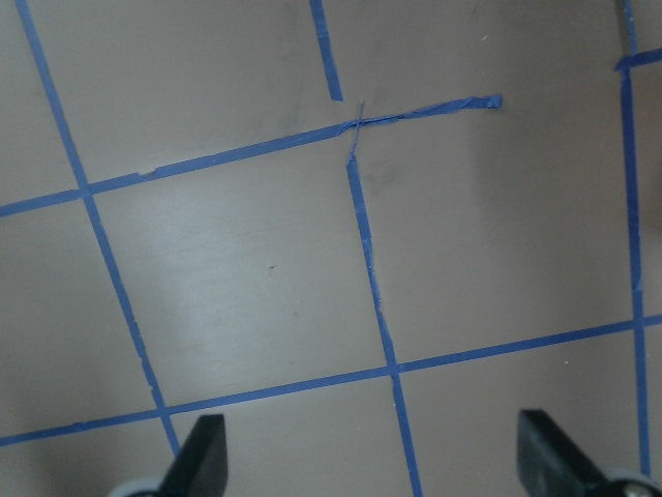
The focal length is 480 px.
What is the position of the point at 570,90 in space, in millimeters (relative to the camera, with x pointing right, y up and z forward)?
(200, 134, 403)

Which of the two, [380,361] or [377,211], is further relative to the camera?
[380,361]

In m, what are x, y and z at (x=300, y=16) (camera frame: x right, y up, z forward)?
(-0.026, 0.193, 0.395)

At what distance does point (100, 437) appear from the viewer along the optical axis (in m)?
0.514

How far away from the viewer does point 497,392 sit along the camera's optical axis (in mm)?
482

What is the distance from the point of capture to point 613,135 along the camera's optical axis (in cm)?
41.1

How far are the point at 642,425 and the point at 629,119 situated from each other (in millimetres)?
306

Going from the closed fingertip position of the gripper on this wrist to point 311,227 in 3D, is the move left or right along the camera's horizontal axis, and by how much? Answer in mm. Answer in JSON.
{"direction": "left", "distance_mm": 31}

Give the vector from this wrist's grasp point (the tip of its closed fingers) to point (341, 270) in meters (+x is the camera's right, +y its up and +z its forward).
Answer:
(-0.003, 0.038, 0.293)

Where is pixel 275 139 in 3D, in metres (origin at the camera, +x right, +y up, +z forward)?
(-0.050, 0.098, 0.423)

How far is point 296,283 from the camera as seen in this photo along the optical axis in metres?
0.458

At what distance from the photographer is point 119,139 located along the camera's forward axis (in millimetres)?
428

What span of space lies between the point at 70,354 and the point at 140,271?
0.398 feet

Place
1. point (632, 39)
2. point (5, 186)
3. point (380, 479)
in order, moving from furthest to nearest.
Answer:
point (380, 479)
point (5, 186)
point (632, 39)

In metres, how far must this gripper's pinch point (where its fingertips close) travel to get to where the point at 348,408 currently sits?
0.348

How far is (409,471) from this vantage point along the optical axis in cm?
51.1

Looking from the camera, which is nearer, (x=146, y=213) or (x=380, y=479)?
(x=146, y=213)

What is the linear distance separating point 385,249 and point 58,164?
12.14 inches

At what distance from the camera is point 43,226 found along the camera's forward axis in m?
0.452

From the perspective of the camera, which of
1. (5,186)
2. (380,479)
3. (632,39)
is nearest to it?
(632,39)

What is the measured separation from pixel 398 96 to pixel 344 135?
5.6 cm

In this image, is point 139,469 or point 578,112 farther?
point 139,469

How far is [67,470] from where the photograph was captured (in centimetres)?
52.7

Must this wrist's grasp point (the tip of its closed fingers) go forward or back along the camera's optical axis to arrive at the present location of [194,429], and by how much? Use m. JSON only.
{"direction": "back", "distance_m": 0.025}

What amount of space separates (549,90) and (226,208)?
0.299 m

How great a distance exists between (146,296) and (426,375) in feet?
0.940

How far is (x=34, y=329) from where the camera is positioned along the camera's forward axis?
1.580 ft
